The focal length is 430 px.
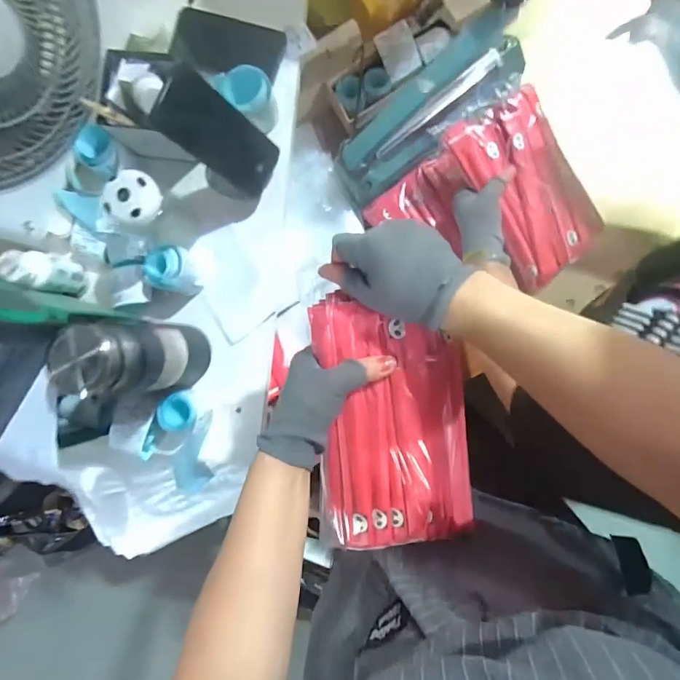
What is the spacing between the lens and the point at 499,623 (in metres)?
0.29

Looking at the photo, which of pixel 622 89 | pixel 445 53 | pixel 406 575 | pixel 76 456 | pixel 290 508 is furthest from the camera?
pixel 76 456

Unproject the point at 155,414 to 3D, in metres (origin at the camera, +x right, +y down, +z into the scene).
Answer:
(-0.245, 0.099, 0.571)

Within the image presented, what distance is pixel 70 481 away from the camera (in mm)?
945

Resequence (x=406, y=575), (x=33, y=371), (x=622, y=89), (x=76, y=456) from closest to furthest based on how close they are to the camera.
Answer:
(x=406, y=575)
(x=33, y=371)
(x=622, y=89)
(x=76, y=456)

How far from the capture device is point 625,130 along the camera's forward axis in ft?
2.42

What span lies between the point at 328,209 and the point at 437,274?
1.203ft

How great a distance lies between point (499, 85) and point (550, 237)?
0.22m

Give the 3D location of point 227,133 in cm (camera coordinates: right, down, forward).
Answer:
(-13.7, -25.1, 52.3)

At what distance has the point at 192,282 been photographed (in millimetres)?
604

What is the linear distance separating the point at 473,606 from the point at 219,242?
0.51 meters

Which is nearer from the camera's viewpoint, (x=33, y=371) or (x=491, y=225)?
(x=33, y=371)

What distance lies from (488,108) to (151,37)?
469mm

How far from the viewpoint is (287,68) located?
58.3 centimetres

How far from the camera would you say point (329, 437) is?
39.3 cm

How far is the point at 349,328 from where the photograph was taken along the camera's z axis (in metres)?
0.38

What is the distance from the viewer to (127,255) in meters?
0.60

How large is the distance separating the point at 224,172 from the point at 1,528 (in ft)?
3.85

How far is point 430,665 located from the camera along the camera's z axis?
23.6 centimetres

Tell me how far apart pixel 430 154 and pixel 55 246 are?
0.57m

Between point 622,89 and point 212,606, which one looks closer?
point 212,606

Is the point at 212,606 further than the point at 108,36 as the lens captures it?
No

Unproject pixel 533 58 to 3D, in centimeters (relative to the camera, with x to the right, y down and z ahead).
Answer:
(34.1, -49.7, 75.9)
